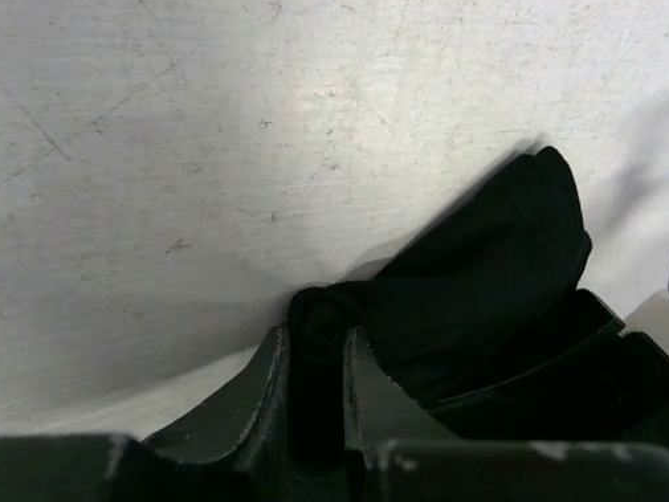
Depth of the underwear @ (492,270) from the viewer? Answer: 7in
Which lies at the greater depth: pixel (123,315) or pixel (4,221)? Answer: Pixel (123,315)
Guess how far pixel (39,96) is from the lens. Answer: 4in
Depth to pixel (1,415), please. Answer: 5in
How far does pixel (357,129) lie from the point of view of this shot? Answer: 5in
